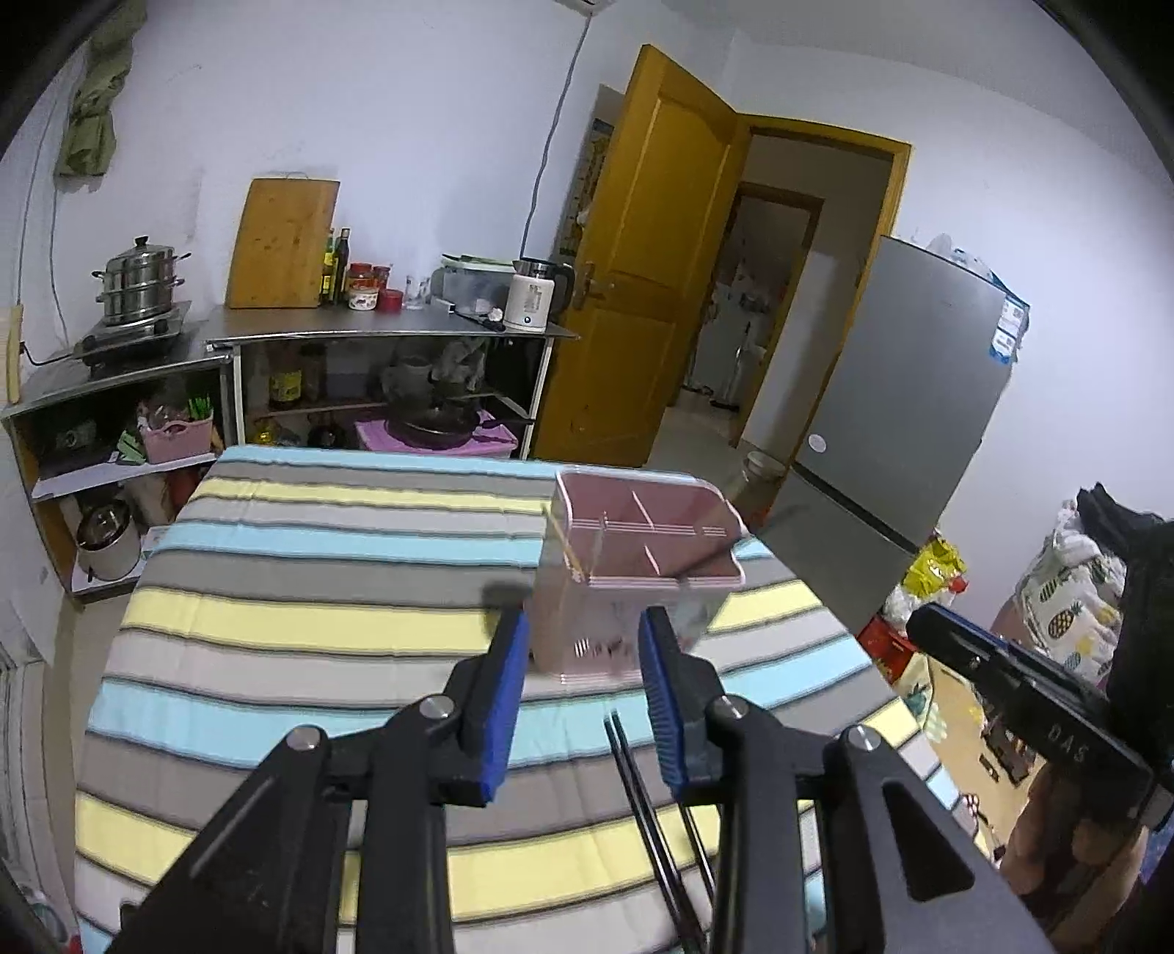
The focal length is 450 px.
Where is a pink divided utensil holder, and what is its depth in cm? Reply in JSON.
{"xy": [635, 547], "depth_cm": 34.5}
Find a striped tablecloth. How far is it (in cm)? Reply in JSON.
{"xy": [316, 566], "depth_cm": 36.2}
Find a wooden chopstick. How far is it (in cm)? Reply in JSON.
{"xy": [569, 547], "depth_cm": 30.9}
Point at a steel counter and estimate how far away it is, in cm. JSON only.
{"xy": [382, 327], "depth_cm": 109.1}
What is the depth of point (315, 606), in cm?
32.6
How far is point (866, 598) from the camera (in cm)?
114.6
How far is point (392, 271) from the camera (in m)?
1.36
